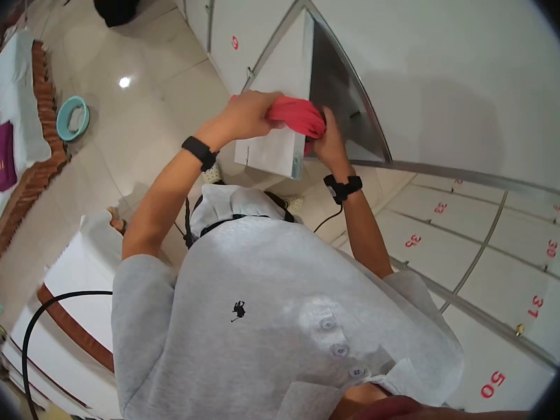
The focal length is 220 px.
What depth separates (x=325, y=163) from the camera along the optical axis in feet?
1.39

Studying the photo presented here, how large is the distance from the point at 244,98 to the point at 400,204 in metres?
1.70

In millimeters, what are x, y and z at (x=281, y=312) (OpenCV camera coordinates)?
(2, 105, 204)

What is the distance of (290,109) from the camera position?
327mm

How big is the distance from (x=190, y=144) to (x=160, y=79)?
1.18m

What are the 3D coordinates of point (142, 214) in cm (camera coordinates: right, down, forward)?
(-19.9, 0.8, 26.7)

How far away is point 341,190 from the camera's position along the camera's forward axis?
42.9 cm

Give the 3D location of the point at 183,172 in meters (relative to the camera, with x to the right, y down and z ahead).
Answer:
(-0.141, -0.054, 0.288)

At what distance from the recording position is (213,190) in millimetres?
480

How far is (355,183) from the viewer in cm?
42.0

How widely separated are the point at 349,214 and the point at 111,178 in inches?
56.89

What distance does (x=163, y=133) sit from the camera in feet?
3.86

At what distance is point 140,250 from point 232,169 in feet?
3.75

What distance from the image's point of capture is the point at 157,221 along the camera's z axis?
27.4 cm

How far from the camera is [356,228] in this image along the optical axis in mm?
418

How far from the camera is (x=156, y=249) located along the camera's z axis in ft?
0.97

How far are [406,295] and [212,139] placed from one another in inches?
15.46
